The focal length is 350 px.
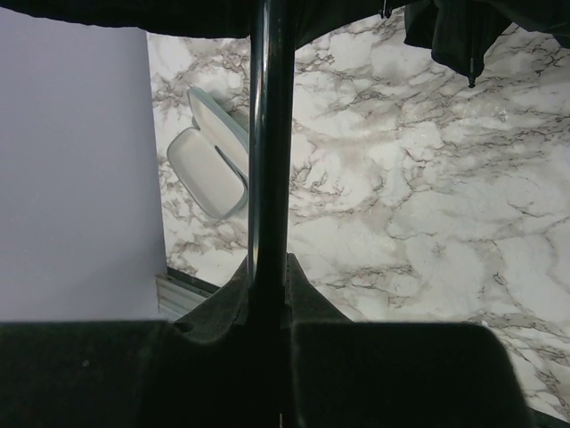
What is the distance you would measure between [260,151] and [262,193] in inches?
0.43

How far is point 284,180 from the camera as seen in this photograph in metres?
0.093

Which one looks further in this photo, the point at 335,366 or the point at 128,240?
the point at 128,240

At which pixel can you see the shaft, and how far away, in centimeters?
(270,134), 8.8 centimeters

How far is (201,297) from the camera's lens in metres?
0.686

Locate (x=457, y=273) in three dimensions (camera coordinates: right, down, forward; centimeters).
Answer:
(17.6, 5.9, 36.1)

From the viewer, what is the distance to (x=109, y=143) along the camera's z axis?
0.679 metres

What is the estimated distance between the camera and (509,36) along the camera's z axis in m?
0.299

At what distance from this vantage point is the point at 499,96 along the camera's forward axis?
1.021 feet

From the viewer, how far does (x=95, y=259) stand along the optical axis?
0.683m

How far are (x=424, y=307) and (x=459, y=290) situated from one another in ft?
0.149

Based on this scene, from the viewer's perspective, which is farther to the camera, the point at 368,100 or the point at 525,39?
the point at 368,100

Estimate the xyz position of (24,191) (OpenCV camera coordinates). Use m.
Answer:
(-0.444, -0.042, 0.584)

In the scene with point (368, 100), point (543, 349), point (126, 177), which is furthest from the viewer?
point (126, 177)

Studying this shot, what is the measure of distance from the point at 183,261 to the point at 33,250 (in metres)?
0.258

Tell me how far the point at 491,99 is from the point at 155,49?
1.932 feet

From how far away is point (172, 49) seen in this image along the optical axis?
0.618 m

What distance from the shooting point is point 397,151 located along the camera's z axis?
38.1 cm
